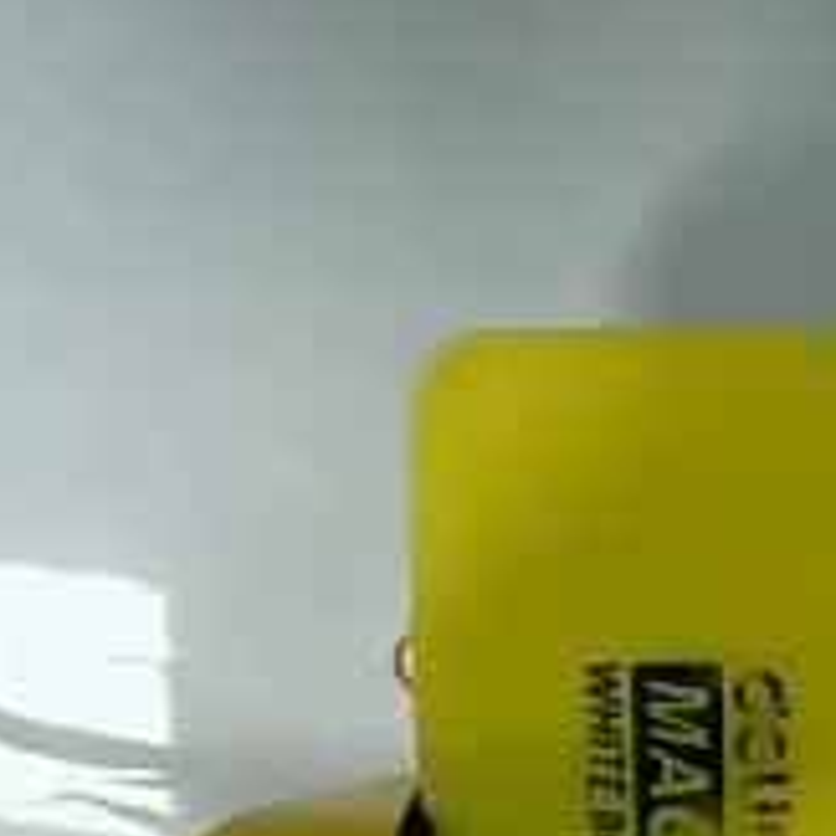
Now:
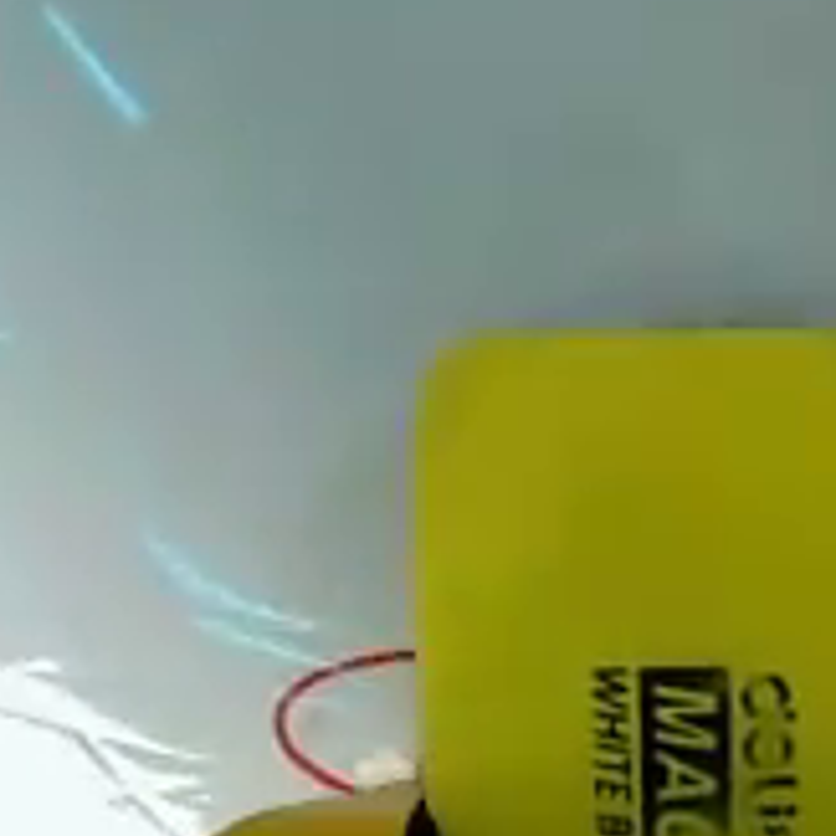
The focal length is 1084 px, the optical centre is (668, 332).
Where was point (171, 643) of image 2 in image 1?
[314, 603]
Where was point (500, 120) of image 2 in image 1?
[562, 204]
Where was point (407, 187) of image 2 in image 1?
[492, 256]
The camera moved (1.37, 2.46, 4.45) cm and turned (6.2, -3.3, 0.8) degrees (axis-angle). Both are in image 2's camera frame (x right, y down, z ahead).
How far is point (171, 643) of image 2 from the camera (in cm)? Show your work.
Same point in image 1: (314, 603)
Lens distortion: too large to triangulate
Depth ≈ 12.0 cm
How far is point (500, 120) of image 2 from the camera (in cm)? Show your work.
Same point in image 1: (562, 204)
Lens distortion: small
Without the rotation = (562, 204) rotated by (-6.2, 3.3, -0.8) degrees = (624, 323)
Disparity in y = 323 − 120 = 203 px
Pixels from centre = 323 − 332 = -9 px
Depth = (focal length × move down − pixels from centre × move ahead) / disparity = (1084 × 2.46 − (-9) × 4.45) / 203 = (2666.64 − (-40.05)) / 203 = 2706.69 / 203 = 13.3 cm
